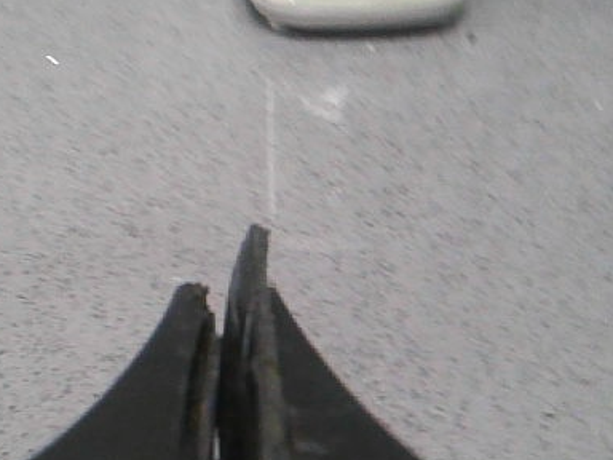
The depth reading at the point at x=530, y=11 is 529 mm.
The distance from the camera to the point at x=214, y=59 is 472 mm.
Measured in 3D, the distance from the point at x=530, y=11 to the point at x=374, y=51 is 119 mm.
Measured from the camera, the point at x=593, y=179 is 410 mm away.
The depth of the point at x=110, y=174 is 392 mm.
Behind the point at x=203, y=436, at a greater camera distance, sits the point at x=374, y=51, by 407 mm.
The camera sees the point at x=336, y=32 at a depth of 499 mm.
